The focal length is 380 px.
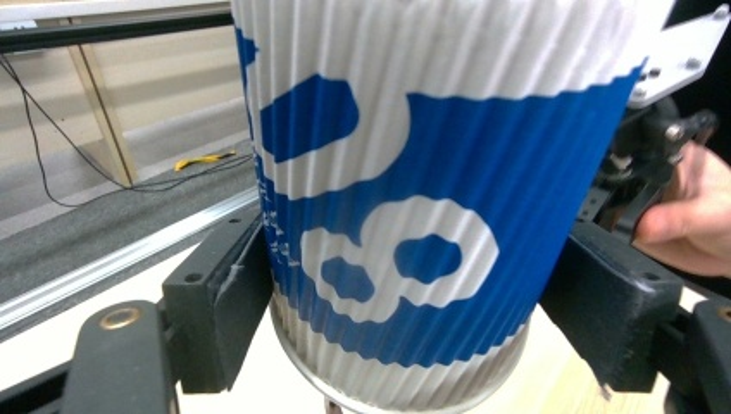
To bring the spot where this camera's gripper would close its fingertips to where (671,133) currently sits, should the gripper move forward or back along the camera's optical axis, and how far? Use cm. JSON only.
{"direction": "forward", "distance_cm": 7.5}

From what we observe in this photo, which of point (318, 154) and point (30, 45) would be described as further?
point (30, 45)

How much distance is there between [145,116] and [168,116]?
0.10 m

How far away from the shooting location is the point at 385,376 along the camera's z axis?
74 millimetres

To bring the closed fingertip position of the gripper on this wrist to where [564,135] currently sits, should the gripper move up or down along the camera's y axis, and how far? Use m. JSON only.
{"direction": "up", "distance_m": 0.017}

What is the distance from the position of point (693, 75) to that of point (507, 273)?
194mm

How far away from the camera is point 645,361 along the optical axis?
69 mm

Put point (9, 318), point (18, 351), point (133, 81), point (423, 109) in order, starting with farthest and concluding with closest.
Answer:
point (133, 81), point (9, 318), point (18, 351), point (423, 109)

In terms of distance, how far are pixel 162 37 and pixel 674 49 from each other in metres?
1.63

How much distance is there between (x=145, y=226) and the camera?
141.2cm

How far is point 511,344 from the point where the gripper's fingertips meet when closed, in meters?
0.05

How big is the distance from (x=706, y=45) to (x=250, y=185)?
5.404 ft

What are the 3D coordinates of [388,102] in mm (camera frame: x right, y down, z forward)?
(3, -13, 47)

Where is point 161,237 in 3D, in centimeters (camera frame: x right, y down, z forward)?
(-75.9, 11.1, 138.1)

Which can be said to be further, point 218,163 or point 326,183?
point 218,163

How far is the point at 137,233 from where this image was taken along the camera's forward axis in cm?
137.6

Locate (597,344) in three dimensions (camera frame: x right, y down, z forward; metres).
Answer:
(0.046, 0.027, 0.074)

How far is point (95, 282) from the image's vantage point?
47.18 inches

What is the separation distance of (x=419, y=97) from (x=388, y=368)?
52 mm

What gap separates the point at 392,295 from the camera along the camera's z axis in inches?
2.48

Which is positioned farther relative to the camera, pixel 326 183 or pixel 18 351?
pixel 18 351

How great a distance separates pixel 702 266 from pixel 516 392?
0.26 metres

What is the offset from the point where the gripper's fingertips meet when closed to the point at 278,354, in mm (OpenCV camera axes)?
(-110, 161, 313)

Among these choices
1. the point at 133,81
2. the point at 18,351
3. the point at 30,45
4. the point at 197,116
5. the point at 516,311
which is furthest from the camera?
the point at 197,116

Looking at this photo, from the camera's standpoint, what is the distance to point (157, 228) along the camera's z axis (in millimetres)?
1408

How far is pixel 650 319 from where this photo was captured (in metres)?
0.07

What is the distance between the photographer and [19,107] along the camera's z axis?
118.1 centimetres
